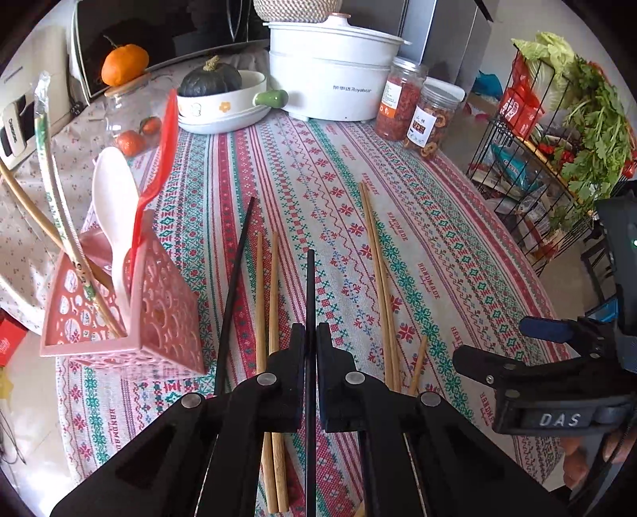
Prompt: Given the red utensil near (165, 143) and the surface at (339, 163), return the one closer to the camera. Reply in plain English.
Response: The red utensil near (165, 143) and the surface at (339, 163) differ in depth, and the closer of them is the red utensil near (165, 143).

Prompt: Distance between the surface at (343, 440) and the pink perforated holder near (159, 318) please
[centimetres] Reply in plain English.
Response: In the real scene, the surface at (343, 440) and the pink perforated holder near (159, 318) are separated by 14.6 cm, point to point.

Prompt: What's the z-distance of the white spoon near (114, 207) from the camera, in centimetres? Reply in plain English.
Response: The camera is separated from the white spoon near (114, 207) by 9.3 cm.

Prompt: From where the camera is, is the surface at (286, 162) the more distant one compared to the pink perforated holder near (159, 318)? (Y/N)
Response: Y

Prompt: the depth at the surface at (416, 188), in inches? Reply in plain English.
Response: From the viewpoint of this photo, the surface at (416, 188) is 11.8 in away.

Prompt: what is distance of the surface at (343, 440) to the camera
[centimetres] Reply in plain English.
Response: The estimated depth of the surface at (343, 440) from the camera is 14.4 cm.

